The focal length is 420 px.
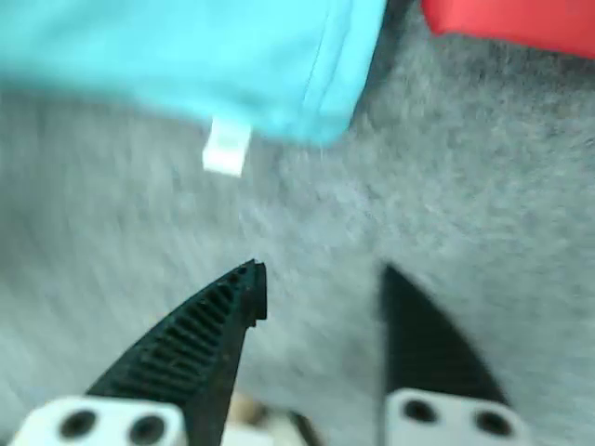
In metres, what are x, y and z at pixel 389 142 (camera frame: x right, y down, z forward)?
(0.037, -0.029, 0.162)

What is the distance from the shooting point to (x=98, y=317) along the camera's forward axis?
200 millimetres

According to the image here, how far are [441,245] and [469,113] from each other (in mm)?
54

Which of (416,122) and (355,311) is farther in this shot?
(355,311)

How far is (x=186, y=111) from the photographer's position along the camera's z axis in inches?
6.14

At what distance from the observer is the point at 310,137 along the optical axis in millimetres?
154

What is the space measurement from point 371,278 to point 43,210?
5.64 inches

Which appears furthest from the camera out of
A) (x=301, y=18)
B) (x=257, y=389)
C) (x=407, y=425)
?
(x=257, y=389)

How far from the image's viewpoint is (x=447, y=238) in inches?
6.90

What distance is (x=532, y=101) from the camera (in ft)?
0.51

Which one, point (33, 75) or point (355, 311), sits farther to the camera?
point (355, 311)

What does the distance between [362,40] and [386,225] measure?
0.237ft

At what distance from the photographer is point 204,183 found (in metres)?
0.17

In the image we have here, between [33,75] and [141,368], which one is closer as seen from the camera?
[141,368]

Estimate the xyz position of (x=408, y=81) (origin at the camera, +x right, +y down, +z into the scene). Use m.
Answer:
(0.042, -0.049, 0.153)

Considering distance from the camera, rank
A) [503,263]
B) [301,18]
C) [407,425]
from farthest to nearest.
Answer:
[503,263], [301,18], [407,425]

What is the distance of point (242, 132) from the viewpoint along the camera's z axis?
158 mm

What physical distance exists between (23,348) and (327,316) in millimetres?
151

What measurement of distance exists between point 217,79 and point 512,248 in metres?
0.14

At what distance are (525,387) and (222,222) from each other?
16.2cm

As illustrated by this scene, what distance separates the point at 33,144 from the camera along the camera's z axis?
169mm

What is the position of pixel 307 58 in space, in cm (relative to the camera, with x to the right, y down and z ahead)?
(0.5, -5.5, 14.5)

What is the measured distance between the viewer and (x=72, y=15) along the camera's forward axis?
0.14m
